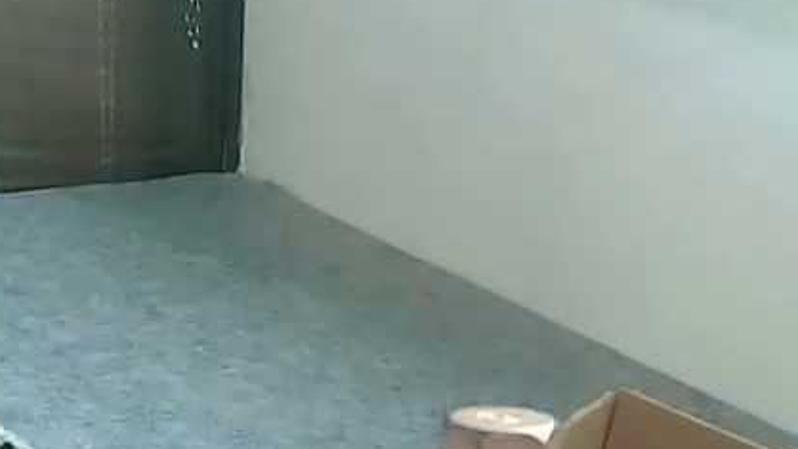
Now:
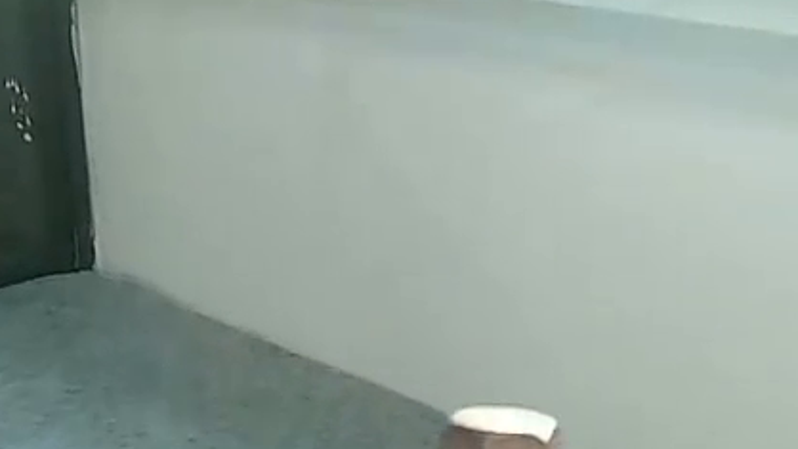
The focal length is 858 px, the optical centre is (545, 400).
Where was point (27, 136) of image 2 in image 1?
[195, 44]
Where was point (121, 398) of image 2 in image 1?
[270, 276]
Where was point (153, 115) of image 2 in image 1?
[312, 30]
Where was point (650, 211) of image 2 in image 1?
[768, 136]
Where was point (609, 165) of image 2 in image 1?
[735, 92]
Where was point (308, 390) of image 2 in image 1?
[430, 289]
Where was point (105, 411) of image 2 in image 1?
[258, 285]
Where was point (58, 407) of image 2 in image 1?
[218, 277]
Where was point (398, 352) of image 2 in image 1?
[514, 261]
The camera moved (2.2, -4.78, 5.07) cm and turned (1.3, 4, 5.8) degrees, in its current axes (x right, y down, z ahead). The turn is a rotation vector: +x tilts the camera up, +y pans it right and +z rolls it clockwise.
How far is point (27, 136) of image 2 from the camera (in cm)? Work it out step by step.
In image 1: (195, 44)
Lens distortion: small
Without the rotation = (195, 44) rotated by (-1.3, -4, -5.8) degrees = (92, 96)
Parallax in x = 92 − 27 = 65 px
Pixels from centre = 92 − 545 = -453 px
Depth = (focal length × move right − pixels from centre × move ahead) / parallax = (858 × 2.2 − (-453) × 5.07) / 65 = (1887.6 − (-2296.71)) / 65 = 4184.31 / 65 = 64.4 cm
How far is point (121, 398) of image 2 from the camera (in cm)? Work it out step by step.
In image 1: (270, 276)
Lens distortion: small
Without the rotation = (270, 276) rotated by (-1.3, -4, -5.8) degrees = (193, 325)
Parallax in y = 325 − 398 = -73 px
Pixels from centre = 325 − 400 = -75 px
Depth = (focal length × move down − pixels from centre × move ahead) / parallax = (858 × (-4.78) − (-75) × 5.07) / (-73) = (-4101.24 − (-380.25)) / (-73) = -3720.99 / (-73) = 51.0 cm
